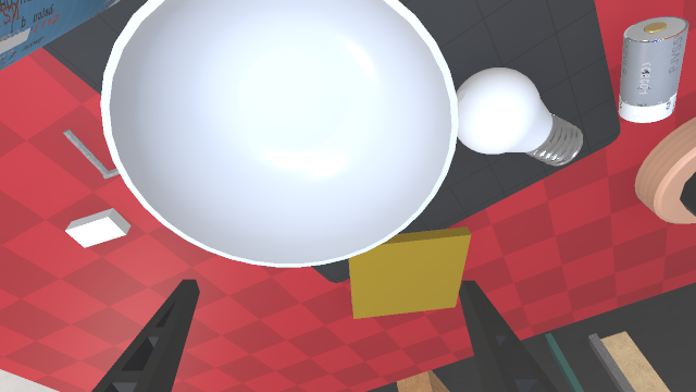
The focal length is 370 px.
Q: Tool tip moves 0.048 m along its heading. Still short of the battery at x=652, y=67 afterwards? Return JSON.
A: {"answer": true}
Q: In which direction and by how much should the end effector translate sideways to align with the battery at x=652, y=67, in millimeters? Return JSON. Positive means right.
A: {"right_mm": 166}
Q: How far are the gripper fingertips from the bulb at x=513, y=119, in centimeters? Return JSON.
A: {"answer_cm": 12.7}
